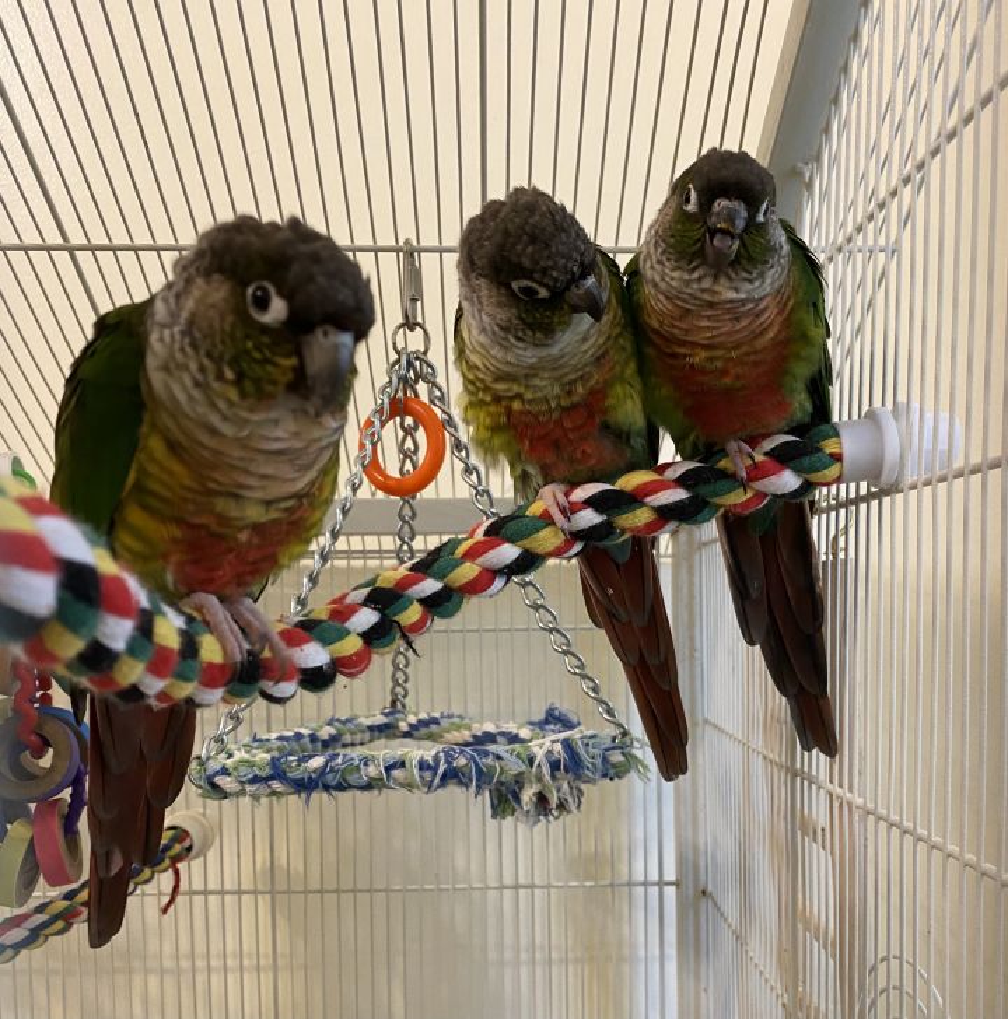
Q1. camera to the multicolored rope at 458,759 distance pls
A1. Roughly 59.9 centimetres.

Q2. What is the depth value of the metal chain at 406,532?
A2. Roughly 63.0 centimetres.

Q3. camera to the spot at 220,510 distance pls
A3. Roughly 45.2 centimetres.

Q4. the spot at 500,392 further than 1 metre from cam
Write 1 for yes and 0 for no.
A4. 0

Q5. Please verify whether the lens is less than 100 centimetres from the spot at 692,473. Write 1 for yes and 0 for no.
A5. 1

